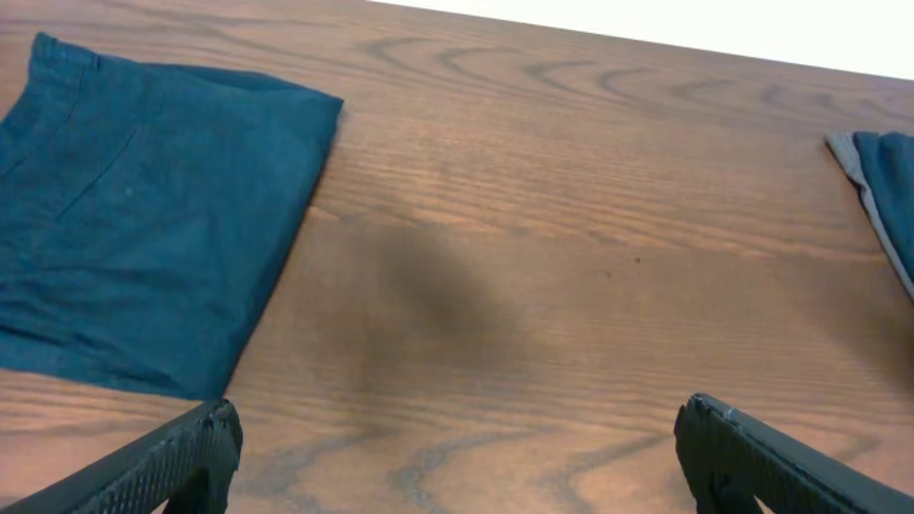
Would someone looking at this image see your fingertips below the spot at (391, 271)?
Yes.

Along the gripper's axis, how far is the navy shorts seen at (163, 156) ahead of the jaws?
0.322 m.

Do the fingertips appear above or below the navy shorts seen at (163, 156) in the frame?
Below.

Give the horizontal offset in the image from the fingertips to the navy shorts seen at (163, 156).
Left 0.255 m.

